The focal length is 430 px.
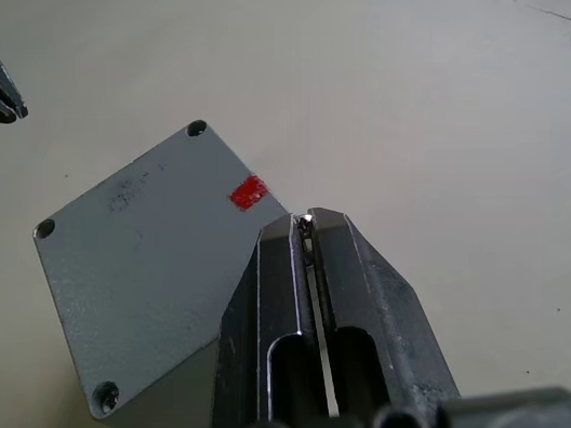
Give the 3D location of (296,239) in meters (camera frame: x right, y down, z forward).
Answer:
(0.003, 0.006, 0.103)

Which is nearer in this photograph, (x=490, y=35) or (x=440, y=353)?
(x=440, y=353)

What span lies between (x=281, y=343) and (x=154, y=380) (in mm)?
53

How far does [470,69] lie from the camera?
222mm

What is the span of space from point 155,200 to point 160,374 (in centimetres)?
5.3

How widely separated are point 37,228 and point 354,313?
0.119 metres

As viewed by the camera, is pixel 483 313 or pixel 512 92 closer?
pixel 483 313

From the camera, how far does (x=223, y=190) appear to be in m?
0.127

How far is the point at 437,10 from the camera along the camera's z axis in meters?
0.255

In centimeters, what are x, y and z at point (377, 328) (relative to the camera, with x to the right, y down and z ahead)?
(1.4, 1.7, 6.3)

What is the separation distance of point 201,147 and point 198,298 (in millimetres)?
56

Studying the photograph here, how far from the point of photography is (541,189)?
171mm

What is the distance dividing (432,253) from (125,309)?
0.373ft

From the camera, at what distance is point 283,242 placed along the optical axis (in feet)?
0.323

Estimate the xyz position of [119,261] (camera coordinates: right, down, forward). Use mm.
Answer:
(-47, 13, 118)

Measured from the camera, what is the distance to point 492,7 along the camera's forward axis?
24.7cm

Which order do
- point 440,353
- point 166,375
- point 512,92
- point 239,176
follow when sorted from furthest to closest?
point 512,92
point 239,176
point 166,375
point 440,353

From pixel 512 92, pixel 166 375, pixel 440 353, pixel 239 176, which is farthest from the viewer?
pixel 512 92

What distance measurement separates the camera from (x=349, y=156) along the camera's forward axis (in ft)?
0.665

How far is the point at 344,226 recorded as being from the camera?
9.1cm

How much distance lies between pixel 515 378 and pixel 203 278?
0.103m

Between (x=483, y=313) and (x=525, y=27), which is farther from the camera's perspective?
(x=525, y=27)

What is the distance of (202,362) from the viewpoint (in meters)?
0.105
